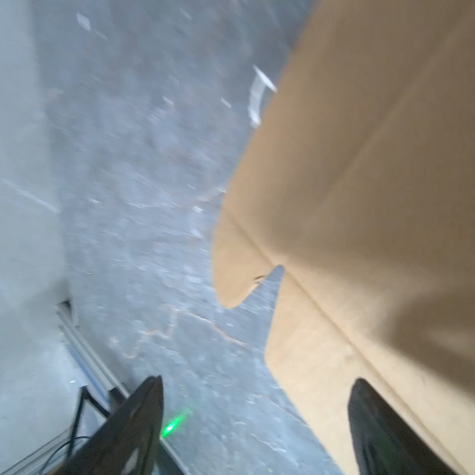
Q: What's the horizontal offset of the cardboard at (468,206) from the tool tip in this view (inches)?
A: Right by 2.8 inches.
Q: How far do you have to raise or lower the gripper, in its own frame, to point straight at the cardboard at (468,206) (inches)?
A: Up by 2.2 inches.
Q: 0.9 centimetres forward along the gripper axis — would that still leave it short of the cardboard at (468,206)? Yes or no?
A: Yes.
